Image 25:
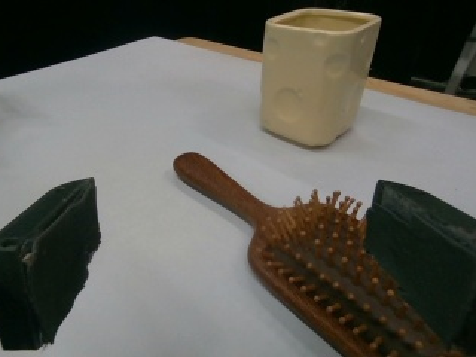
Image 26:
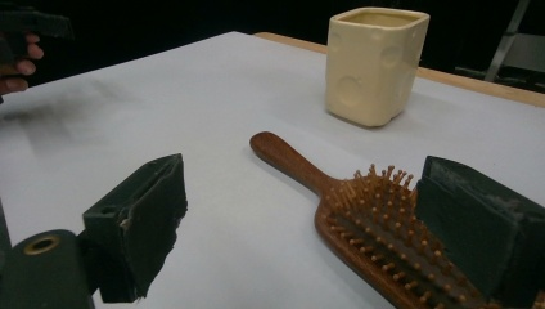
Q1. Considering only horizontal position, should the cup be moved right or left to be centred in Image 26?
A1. Left

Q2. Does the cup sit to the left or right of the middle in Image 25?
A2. Right

